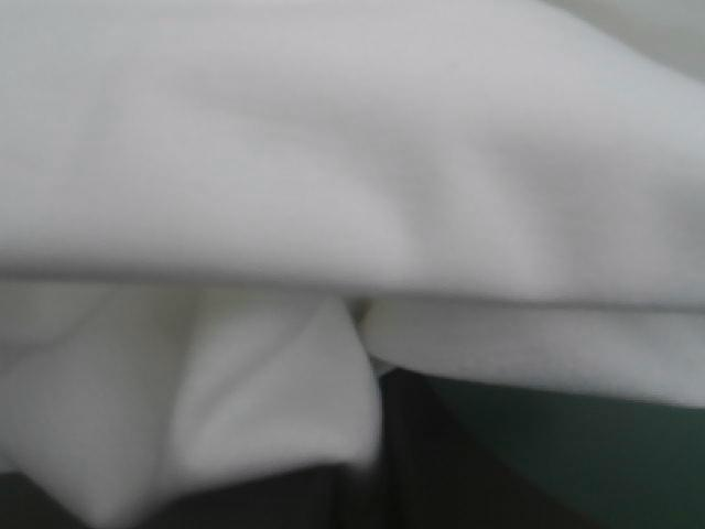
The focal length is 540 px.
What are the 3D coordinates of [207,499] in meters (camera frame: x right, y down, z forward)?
(-0.017, 0.031, 0.065)

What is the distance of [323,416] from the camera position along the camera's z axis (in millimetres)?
87

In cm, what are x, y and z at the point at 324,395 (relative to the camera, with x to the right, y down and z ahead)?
(-0.5, 2.7, 9.4)

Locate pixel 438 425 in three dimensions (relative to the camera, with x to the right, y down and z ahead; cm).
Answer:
(1.3, 2.9, 8.4)

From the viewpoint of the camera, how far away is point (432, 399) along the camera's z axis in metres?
0.092

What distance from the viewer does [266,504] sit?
0.064 meters

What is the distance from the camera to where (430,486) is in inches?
2.66

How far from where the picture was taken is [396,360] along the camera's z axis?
0.105 metres

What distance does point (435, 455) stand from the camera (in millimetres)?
76

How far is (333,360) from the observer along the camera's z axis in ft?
0.343

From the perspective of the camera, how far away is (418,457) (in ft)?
0.247

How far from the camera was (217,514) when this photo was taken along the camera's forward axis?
6.1 cm
